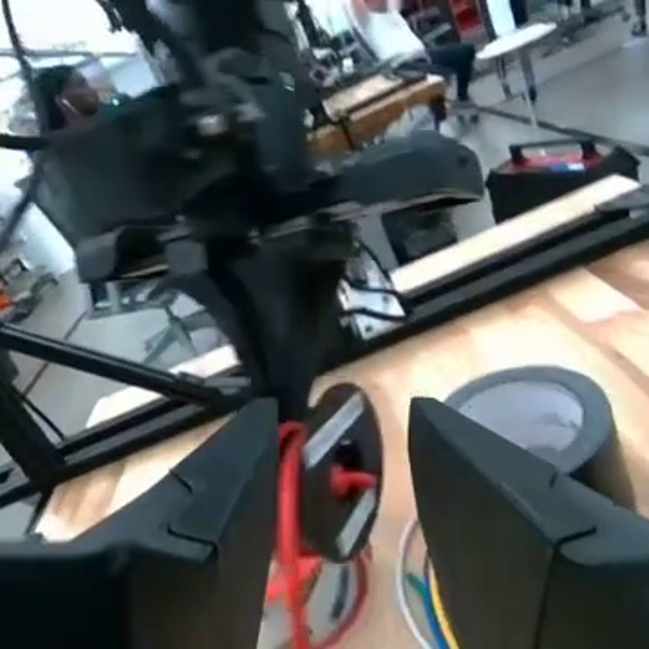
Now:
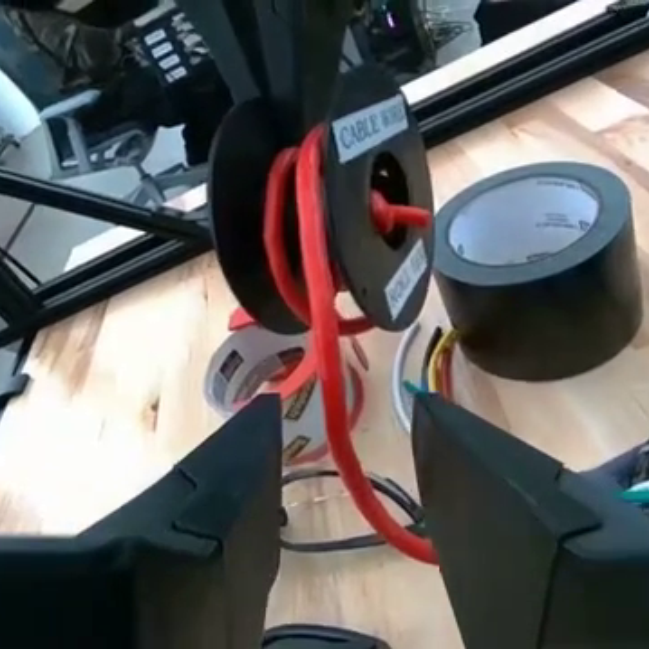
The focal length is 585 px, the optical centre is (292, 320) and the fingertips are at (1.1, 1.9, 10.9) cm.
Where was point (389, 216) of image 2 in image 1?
[343, 483]
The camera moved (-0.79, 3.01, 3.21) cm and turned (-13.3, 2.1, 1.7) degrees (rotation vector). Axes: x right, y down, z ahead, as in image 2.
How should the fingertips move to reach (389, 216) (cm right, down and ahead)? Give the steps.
Match in image 1: (343, 483)
Lens distortion: small
Corrected for the turn = (343, 483) rotated by (13.3, -2.1, -1.7) degrees = (323, 342)
Disparity in y = 342 − 216 = 126 px
Pixels from centre = 342 − 320 = 22 px
Depth = (focal length × move down − pixels from centre × move ahead) ÷ disparity = (585 × 3.01 − 22 × 3.21) ÷ 126 = (1760.85 − 70.62) ÷ 126 = 1690.23 ÷ 126 = 13.4 cm
Right of the camera = (x − centre x) × depth ÷ focal length = (389 − 292) × 13.4 ÷ 585 = 2.2 cm
Down from the camera = (y − centre y) × depth ÷ focal length = (216 − 320) × 13.4 ÷ 585 = -2.4 cm
From the fingertips = (right, down, depth) − fingertips = (2.2, -2.4, 13.4) − (1.1, 1.9, 10.9) = (1.1, -4.3, 2.5) cm
Between the fingers? no
